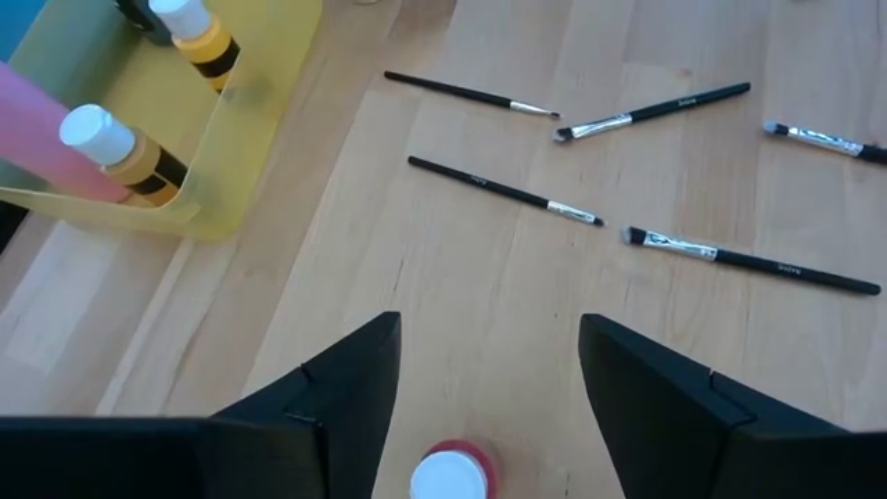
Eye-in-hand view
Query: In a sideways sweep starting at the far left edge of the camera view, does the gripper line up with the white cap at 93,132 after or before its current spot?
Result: before
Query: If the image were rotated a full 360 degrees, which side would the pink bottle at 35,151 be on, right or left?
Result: left
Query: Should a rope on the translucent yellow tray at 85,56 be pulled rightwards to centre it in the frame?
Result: yes
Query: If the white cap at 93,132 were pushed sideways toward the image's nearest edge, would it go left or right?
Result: left
